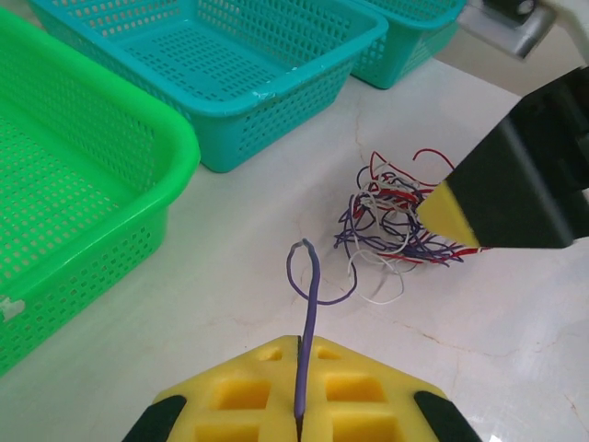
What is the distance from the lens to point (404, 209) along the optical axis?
0.310 meters

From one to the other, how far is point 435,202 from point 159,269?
0.213 m

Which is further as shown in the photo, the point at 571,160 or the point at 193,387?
the point at 571,160

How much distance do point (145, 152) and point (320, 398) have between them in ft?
0.860

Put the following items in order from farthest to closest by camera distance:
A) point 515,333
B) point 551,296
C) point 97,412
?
point 551,296, point 515,333, point 97,412

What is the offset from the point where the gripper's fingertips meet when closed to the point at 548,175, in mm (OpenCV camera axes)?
(102, -53, 53)

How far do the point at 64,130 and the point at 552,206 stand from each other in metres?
0.384

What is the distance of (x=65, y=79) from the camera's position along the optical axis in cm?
29.6

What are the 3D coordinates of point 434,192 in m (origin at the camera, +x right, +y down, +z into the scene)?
(0.068, -0.013, 0.175)

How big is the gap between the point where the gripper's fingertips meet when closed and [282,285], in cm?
19.8

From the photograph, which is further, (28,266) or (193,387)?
(28,266)

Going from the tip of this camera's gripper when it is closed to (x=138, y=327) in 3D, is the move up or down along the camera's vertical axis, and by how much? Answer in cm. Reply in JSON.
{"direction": "down", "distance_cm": 4.1}

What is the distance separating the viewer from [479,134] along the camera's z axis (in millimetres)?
451

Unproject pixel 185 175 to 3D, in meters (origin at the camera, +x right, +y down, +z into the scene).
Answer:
(-0.068, -0.028, 0.225)

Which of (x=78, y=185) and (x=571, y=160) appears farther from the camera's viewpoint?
(x=78, y=185)

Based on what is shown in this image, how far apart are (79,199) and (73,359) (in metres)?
0.141

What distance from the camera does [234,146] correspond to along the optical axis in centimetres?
31.9

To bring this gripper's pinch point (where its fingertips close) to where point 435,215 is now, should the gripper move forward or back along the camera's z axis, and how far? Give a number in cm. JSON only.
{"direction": "forward", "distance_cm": 9.0}

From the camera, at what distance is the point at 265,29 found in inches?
18.70

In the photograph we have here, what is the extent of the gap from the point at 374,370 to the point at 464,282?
0.275m

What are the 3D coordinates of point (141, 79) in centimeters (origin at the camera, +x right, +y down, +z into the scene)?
(-11.7, -10.7, 27.4)

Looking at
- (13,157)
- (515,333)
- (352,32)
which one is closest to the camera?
(515,333)

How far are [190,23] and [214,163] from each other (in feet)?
1.053

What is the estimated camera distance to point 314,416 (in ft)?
0.189

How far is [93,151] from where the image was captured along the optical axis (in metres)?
0.329

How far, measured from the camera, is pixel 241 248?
309 mm

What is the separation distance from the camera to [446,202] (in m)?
0.170
